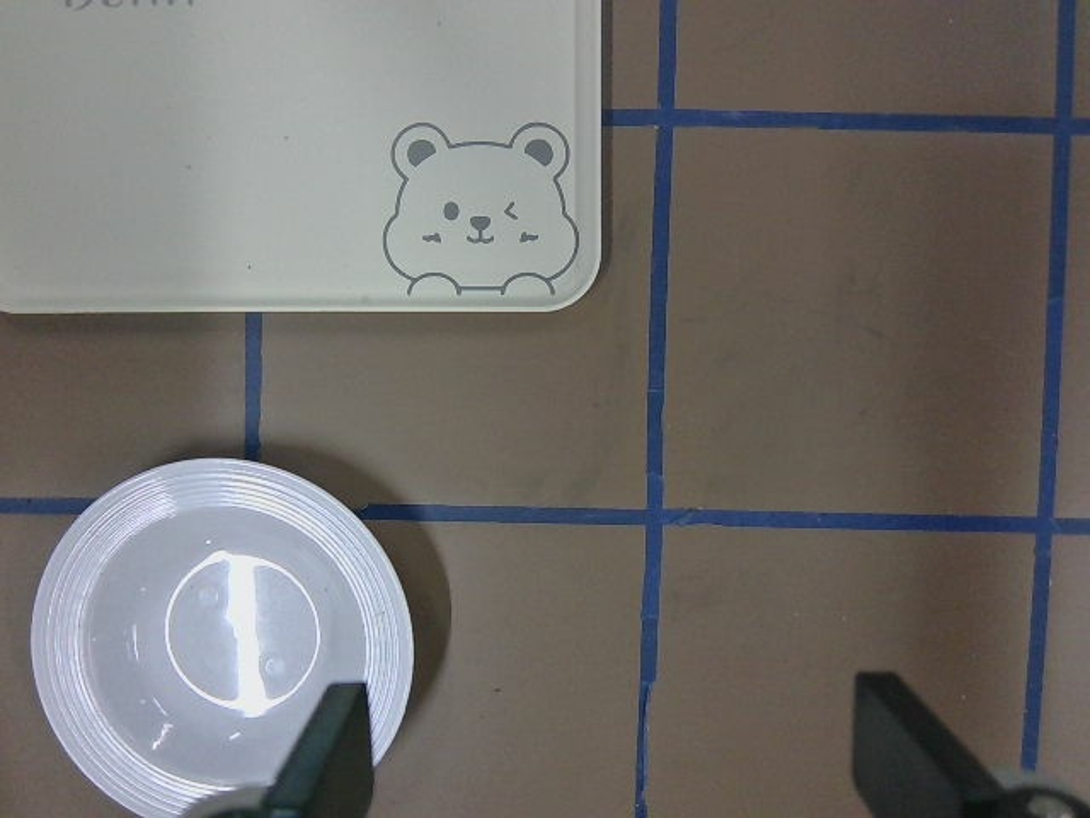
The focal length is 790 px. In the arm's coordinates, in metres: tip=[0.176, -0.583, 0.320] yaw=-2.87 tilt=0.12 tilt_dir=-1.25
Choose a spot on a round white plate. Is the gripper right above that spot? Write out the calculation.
Round white plate: pixel (217, 588)
Where the gripper would land: (574, 510)
Offset right in the picture ≈ -0.217 m
Offset up in the picture ≈ -0.042 m
Picture right, in the arm's axes = (cos(yaw), sin(yaw)) = (cos(-2.87), sin(-2.87)) = (-0.963, -0.268)
Picture up, in the arm's axes = (-sin(yaw), cos(yaw)) = (0.268, -0.963)
Move = offset right × picture right + offset up × picture up = -0.217 × (-0.963, -0.268) + (-0.042) × (0.268, -0.963) = (0.198, 0.099) m
New position = tip + move = (0.176, -0.583) + (0.198, 0.099) = (0.374, -0.484) m
Length of the move = √(0.198² + 0.099²) = 0.221 m
Lined up (within 0.02 m)? 0.221 ≥ 0.02, so no
